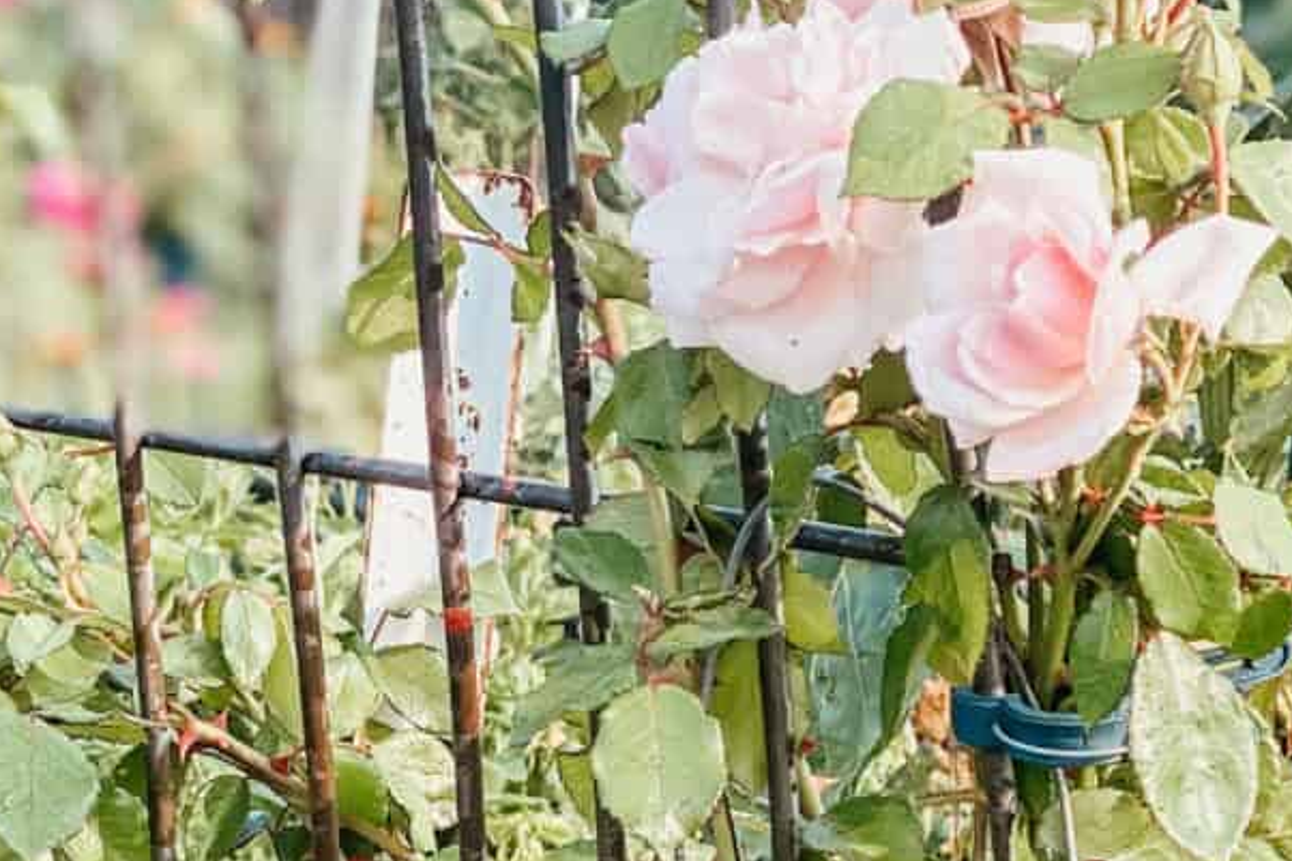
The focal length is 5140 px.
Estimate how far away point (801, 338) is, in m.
1.063
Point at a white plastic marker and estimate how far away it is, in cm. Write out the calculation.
Location: (471, 411)
Edge pixels: (391, 643), (511, 177)
Apparent span = √((511 - 391)² + (643 - 177)²) = 481 px
Real span ≈ 11.9 cm
Depth = focal length · real span / apparent span = 5140 · 11.9 / 481 = 127.2 cm
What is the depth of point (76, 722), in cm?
120.4
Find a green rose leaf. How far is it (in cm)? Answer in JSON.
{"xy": [1192, 750], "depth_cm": 107.3}
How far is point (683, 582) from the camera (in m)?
1.123
